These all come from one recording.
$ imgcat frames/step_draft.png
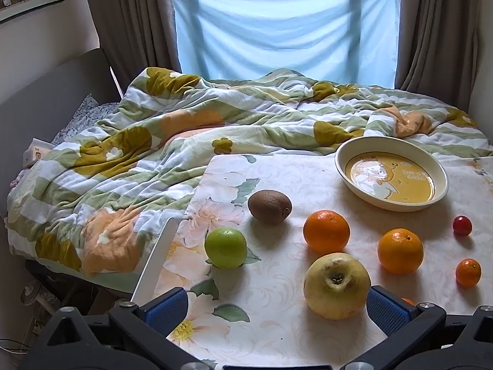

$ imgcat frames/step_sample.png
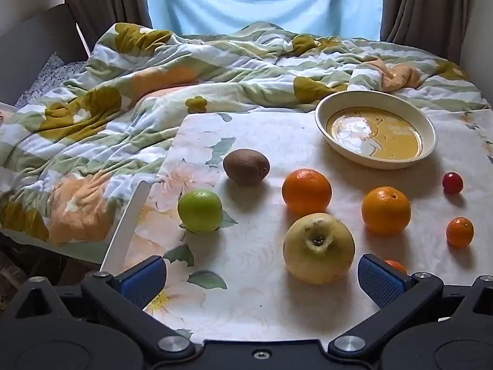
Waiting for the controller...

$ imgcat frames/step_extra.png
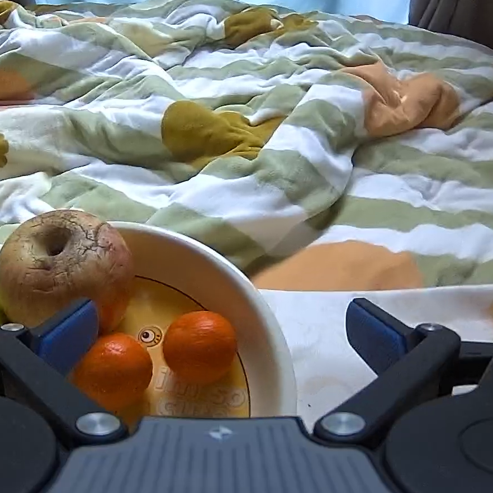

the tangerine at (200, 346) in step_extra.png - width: 1.4 inches
